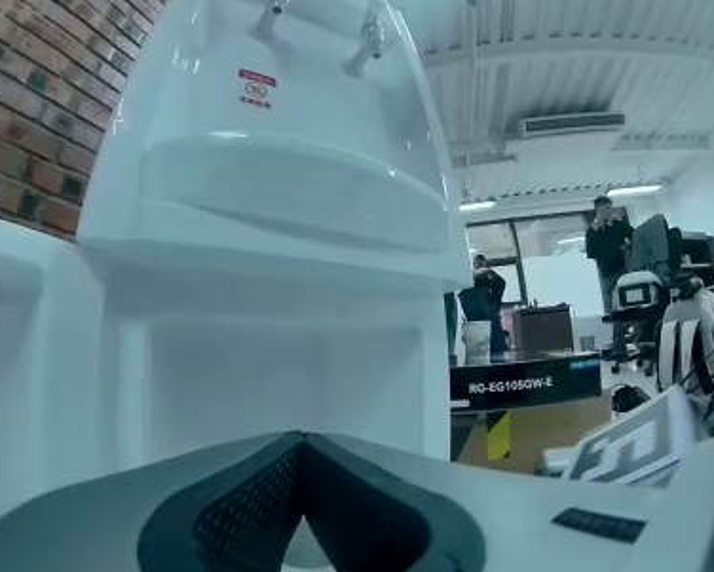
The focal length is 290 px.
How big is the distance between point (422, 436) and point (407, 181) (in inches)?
8.88

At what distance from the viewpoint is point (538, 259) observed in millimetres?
4830

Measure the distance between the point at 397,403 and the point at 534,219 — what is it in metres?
5.845

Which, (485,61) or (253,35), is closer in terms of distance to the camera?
(253,35)

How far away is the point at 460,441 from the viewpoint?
720 mm

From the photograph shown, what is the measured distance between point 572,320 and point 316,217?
4.909 m

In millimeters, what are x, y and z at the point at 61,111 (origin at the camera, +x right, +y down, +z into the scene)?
(-536, -335, 309)

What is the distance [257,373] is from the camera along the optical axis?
7.36 inches

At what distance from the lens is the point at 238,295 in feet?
0.580

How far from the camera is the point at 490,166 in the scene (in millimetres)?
3895

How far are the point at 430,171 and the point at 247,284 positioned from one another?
21.1 cm

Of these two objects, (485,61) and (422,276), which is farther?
(485,61)

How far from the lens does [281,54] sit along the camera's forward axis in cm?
23.2

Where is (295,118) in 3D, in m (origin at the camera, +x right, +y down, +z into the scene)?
(-0.050, -0.147, 0.224)

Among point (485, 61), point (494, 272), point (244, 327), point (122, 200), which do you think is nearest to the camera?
point (122, 200)

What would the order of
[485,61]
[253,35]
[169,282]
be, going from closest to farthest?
[169,282] < [253,35] < [485,61]

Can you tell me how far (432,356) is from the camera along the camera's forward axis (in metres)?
0.277

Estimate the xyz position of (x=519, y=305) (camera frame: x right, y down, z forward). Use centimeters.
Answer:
(285.7, 33.6, 484.2)

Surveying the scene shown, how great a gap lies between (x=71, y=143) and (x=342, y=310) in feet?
1.969

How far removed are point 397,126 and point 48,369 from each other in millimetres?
356

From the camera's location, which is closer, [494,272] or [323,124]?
[323,124]

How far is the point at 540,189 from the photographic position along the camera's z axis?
458.1 centimetres

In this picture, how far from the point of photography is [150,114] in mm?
124
